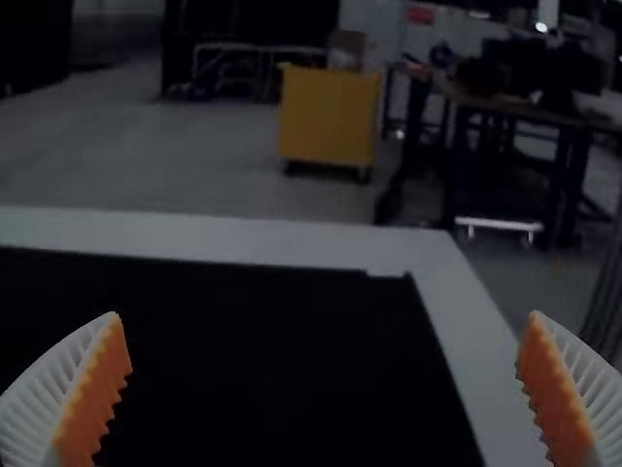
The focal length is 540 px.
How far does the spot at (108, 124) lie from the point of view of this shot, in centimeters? 492.0 centimeters
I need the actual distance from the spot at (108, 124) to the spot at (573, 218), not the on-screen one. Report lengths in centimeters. 431.8 centimeters
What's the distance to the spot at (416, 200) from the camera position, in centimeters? 340.8 centimeters
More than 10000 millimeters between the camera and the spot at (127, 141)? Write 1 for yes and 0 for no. 0
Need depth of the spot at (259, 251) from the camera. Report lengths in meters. 0.965 meters
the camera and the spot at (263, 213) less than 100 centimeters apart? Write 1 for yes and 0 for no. 0
